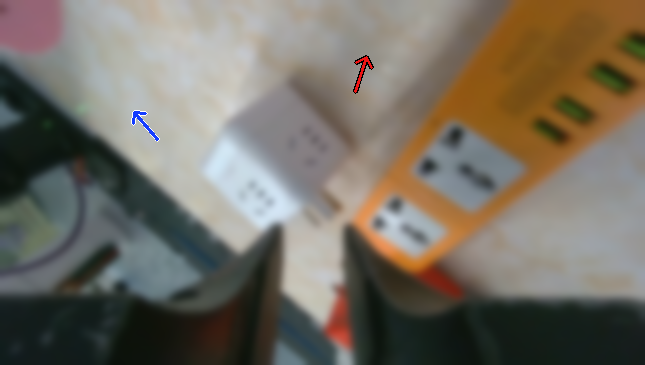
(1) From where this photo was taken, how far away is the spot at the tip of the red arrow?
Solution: It's 161 millimetres away.
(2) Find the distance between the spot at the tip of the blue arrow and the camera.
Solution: That's 301 millimetres.
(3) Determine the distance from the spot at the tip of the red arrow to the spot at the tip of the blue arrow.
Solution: ~241 millimetres
